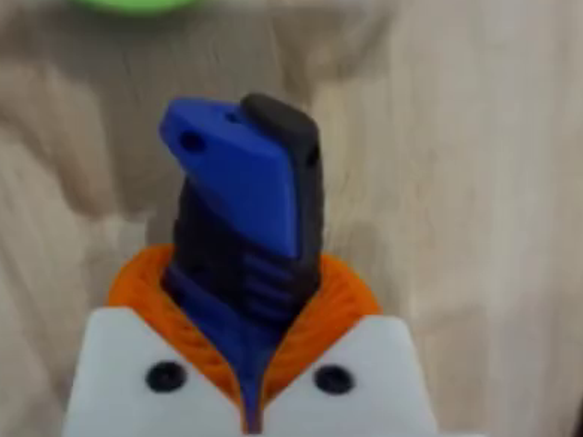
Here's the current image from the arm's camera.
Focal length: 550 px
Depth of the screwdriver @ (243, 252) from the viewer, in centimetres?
16.7
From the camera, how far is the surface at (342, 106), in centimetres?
25.1
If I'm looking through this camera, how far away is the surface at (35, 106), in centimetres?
20.8
